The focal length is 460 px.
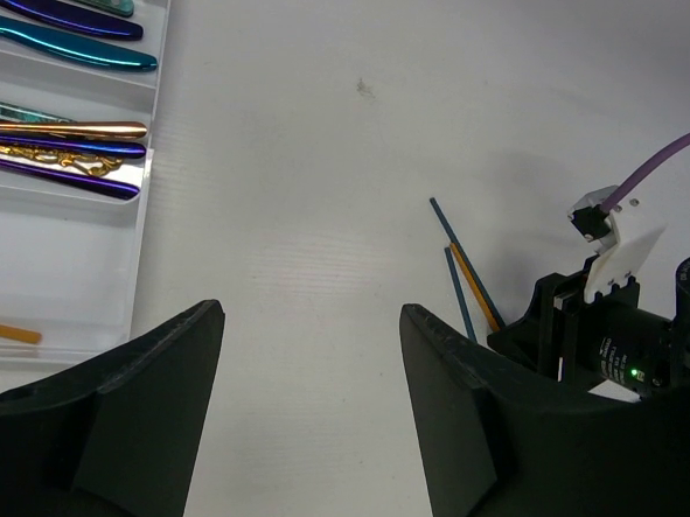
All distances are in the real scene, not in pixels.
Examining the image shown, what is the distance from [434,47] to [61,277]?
14.48 inches

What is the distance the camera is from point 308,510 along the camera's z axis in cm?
35.1

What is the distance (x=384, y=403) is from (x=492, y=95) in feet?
1.03

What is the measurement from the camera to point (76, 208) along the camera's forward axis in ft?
0.96

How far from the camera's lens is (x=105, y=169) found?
297mm

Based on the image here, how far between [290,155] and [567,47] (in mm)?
358

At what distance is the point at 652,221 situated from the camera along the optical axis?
1.029 feet

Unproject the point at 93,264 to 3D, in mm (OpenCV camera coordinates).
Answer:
(-166, 4, 295)

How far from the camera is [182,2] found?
329 millimetres

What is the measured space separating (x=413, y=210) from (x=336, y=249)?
0.08 metres

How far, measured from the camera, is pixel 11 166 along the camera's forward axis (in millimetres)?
272

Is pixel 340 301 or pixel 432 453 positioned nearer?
pixel 432 453

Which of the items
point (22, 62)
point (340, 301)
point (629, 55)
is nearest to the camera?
point (22, 62)

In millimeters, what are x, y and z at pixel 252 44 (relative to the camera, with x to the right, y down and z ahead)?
(-72, -166, 351)

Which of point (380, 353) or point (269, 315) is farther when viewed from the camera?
point (380, 353)

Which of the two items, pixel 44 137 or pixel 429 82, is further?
pixel 429 82

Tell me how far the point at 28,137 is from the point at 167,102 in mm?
92

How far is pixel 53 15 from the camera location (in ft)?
0.94

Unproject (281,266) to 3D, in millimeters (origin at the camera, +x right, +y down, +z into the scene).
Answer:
(-49, 6, 352)

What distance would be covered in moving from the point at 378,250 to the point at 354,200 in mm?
47

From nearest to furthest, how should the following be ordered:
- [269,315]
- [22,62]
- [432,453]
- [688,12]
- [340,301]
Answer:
[432,453] → [22,62] → [269,315] → [340,301] → [688,12]

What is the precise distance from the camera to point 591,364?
332 mm

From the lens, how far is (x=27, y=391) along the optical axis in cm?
7.4
